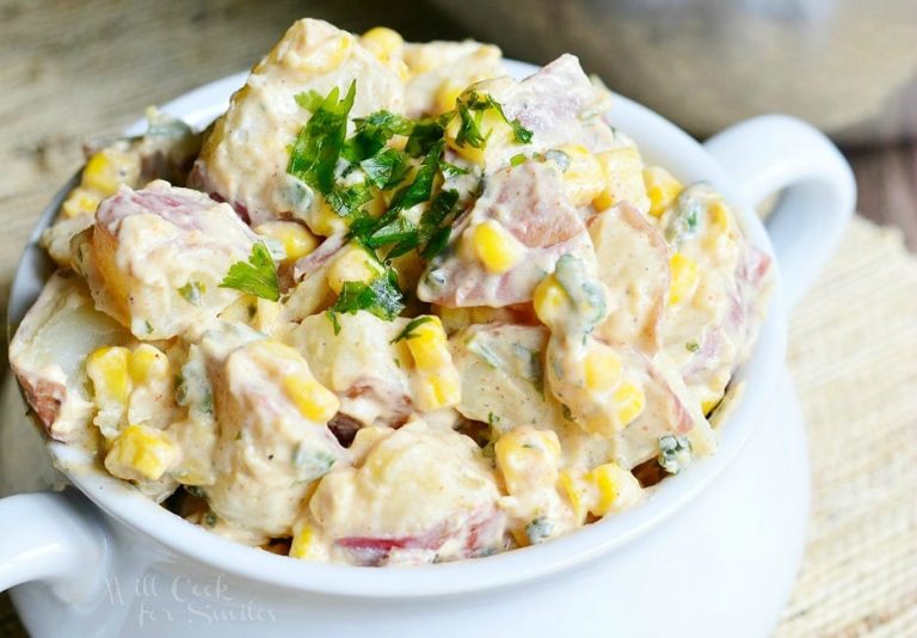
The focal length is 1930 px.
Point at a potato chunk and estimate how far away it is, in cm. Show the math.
Pixel: (162, 258)
Endpoints: (88, 282), (251, 232)
Apparent size = sqrt((251 - 88)^2 + (282 - 232)^2) = 170 px
Actual size ≈ 2.6 cm
Depth = focal length * actual size / apparent size = 1930 * 2.6 / 170 = 29.5 cm
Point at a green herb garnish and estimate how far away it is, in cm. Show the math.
Pixel: (321, 140)
Endpoints: (307, 183), (355, 80)
Apparent size = sqrt((355 - 307)^2 + (183 - 80)^2) = 114 px
Actual size ≈ 1.9 cm
Depth = focal length * actual size / apparent size = 1930 * 1.9 / 114 = 32.2 cm
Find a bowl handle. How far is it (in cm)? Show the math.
Pixel: (804, 184)
Endpoints: (758, 117), (823, 263)
Apparent size = sqrt((823 - 758)^2 + (263 - 117)^2) = 160 px
Actual size ≈ 3.1 cm
Depth = focal length * actual size / apparent size = 1930 * 3.1 / 160 = 37.4 cm
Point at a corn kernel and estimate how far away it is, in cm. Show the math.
Pixel: (140, 454)
Endpoints: (105, 461), (174, 447)
Apparent size = sqrt((174 - 105)^2 + (461 - 447)^2) = 70 px
Actual size ≈ 1.0 cm
Depth = focal length * actual size / apparent size = 1930 * 1.0 / 70 = 27.6 cm
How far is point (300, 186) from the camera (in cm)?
31.4
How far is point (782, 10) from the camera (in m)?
0.481
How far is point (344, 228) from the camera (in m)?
0.314
